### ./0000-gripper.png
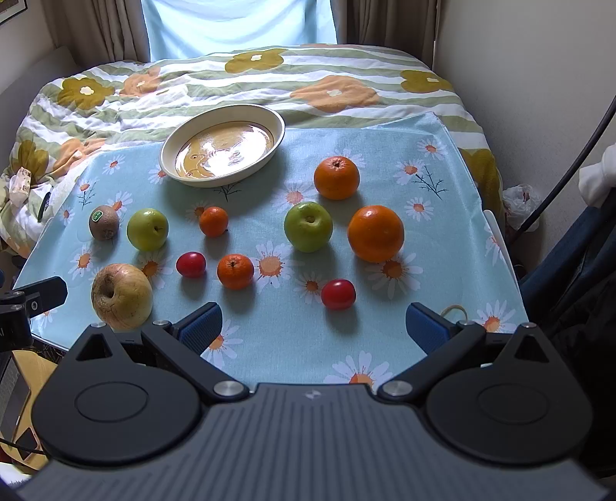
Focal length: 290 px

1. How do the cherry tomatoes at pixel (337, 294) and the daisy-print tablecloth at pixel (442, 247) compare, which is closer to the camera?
Should be the cherry tomatoes.
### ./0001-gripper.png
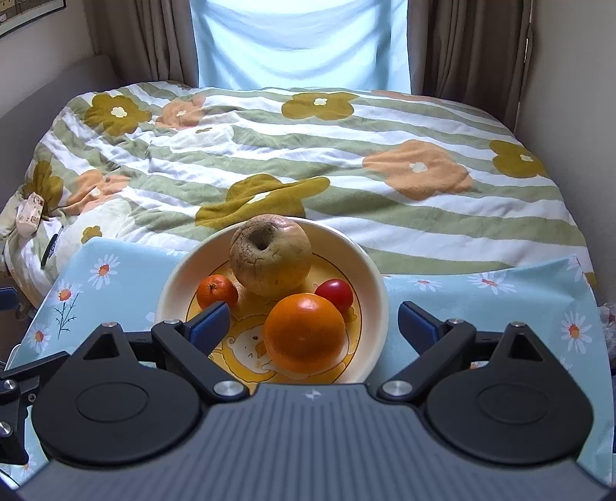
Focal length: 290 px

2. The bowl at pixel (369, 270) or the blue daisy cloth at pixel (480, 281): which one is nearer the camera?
the bowl
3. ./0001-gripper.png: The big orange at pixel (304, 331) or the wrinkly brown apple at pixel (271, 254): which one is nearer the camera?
Closer: the big orange
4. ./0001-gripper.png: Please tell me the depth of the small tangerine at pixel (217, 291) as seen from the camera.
It's 23.5 cm away.
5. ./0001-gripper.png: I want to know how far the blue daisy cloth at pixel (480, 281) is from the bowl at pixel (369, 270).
Roughly 14.6 cm in a straight line.
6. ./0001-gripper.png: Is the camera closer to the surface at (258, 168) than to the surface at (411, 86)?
Yes.
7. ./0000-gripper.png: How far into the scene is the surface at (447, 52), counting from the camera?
Close to 105.5 cm.
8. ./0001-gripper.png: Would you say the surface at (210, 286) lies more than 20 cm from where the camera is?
Yes.
